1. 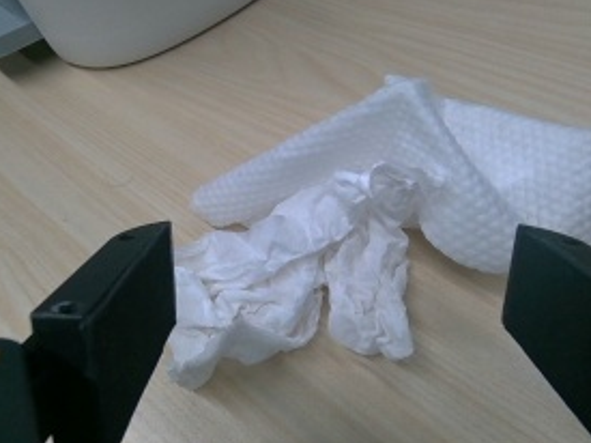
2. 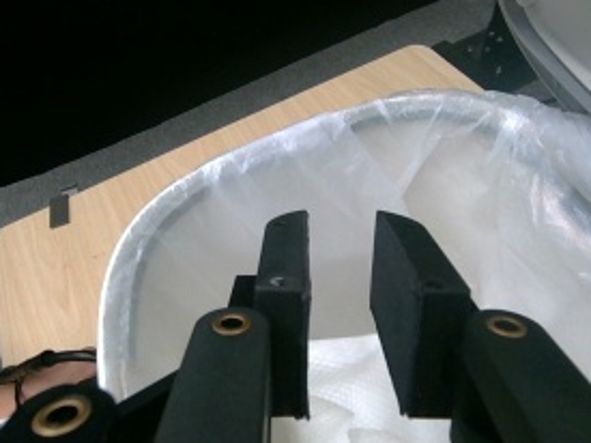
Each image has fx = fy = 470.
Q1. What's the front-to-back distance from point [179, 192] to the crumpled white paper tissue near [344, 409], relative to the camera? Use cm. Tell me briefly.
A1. Something like 7.7 cm.

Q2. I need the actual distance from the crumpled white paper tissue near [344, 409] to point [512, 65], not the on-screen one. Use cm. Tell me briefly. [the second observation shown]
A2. Roughly 159.5 cm in a straight line.

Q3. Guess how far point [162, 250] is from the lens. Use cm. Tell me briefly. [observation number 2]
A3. It's 20.8 cm away.

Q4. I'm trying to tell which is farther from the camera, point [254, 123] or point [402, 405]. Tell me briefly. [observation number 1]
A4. The more distant is point [254, 123].

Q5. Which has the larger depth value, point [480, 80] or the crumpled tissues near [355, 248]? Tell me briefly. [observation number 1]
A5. Point [480, 80] is deeper.

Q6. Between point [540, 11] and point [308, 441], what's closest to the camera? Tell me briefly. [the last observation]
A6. Point [540, 11].

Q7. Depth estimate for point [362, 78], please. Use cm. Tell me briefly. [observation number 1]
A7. 23.8 cm.

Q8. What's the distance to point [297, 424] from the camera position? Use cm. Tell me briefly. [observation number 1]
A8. 14.6 cm or so.

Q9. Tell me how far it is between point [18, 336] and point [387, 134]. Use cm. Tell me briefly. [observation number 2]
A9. About 40.8 cm.

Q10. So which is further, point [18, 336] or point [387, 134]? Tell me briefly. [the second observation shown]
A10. My answer is point [18, 336].

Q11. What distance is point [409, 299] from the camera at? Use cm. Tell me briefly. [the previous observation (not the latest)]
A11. Its depth is about 16.5 cm.

